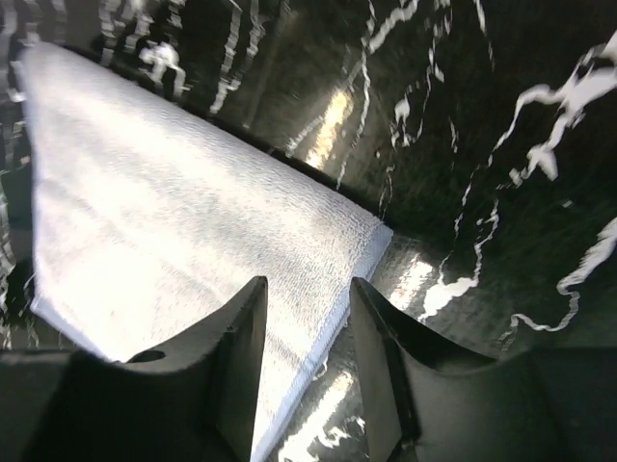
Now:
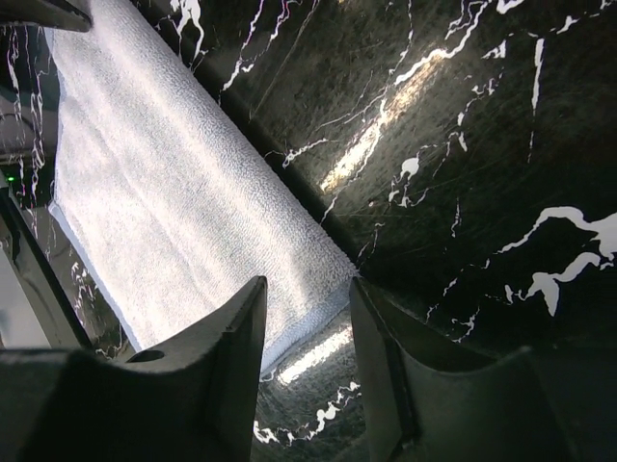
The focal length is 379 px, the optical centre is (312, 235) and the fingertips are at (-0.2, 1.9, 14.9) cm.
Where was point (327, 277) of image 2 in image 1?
[359, 230]
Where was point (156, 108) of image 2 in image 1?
[149, 151]
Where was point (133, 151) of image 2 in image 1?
[129, 202]
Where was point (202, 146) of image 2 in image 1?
[210, 162]
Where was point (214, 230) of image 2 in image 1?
[235, 240]
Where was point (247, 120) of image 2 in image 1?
[244, 130]
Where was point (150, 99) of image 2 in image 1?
[142, 144]
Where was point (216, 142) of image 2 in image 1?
[223, 153]
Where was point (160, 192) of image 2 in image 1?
[168, 228]
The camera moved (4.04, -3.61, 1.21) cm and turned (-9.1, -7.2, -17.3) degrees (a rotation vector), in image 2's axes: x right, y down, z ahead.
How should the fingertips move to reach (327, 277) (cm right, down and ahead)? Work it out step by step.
In image 1: (359, 230)
Lens distortion: small
Without the rotation = (359, 230) rotated by (9.1, 7.2, 17.3) degrees = (417, 191)
Shift in x = 417 - 327 = 90 px
Pixels from centre = 417 - 312 = 105 px
Depth = (focal length * move right - pixels from centre * move ahead) / shift = (379 * 4.04 - 105 * 1.21) / 90 = (1531.16 - 127.05) / 90 = 1404.11 / 90 = 15.6 cm
Right of the camera = (x - centre x) * depth / focal length = (327 - 312) * 15.6 / 379 = 0.6 cm
Down from the camera = (y - centre y) * depth / focal length = (277 - 235) * 15.6 / 379 = 1.7 cm
From the fingertips = (right, down, depth) - fingertips = (0.6, 1.7, 15.6) - (-0.2, 1.9, 14.9) = (0.8, -0.2, 0.7) cm
Would closing now pinch that exact spot? maybe
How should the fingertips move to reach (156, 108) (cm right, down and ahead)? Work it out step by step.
In image 1: (149, 151)
Lens distortion: small
Without the rotation = (149, 151) rotated by (9.1, 7.2, 17.3) degrees = (236, 51)
Shift in x = 236 - 156 = 80 px
Pixels from centre = 236 - 312 = -76 px
Depth = (focal length * move right - pixels from centre * move ahead) / shift = (379 * 4.04 - (-76) * 1.21) / 80 = (1531.16 - (-91.96)) / 80 = 1623.12 / 80 = 20.3 cm
Right of the camera = (x - centre x) * depth / focal length = (156 - 312) * 20.3 / 379 = -8.4 cm
Down from the camera = (y - centre y) * depth / focal length = (108 - 235) * 20.3 / 379 = -6.8 cm
From the fingertips = (right, down, depth) - fingertips = (-8.4, -6.8, 20.3) - (-0.2, 1.9, 14.9) = (-8.2, -8.7, 5.4) cm
Would closing now pinch that exact spot? no
